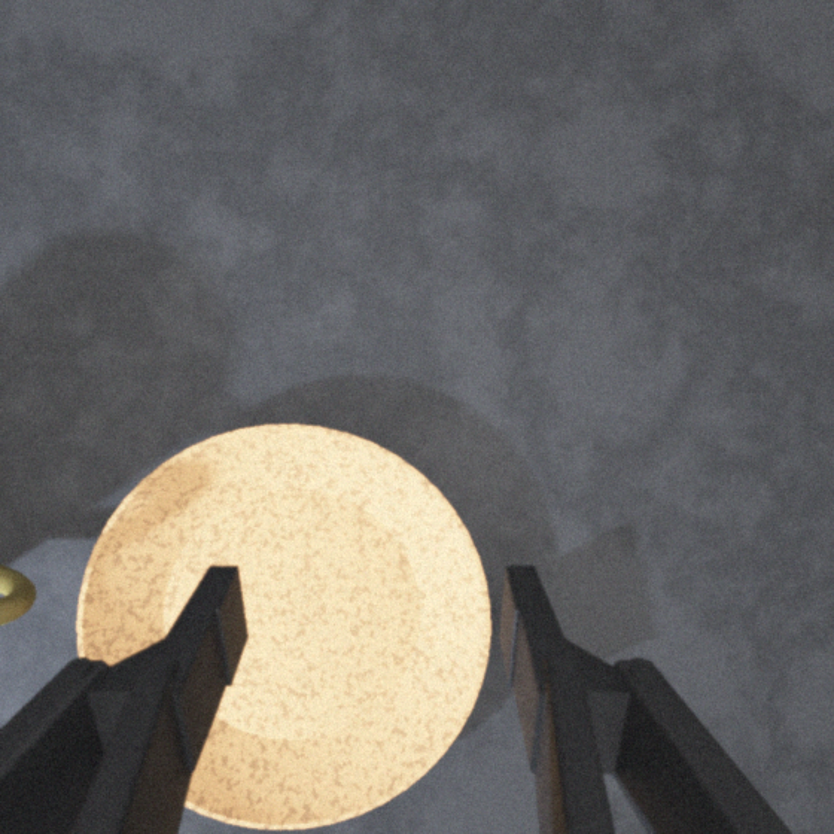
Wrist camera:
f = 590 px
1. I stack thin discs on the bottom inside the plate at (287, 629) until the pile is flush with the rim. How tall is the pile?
Approximately 0.017 m.
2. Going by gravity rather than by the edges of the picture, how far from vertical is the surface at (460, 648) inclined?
Approximately 58°.
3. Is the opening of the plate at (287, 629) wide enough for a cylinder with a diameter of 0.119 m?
Yes.
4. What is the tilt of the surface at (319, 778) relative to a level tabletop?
Approximately 30°.
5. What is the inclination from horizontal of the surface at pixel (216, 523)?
Approximately 1°.
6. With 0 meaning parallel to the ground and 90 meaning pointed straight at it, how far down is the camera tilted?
Approximately 87°.
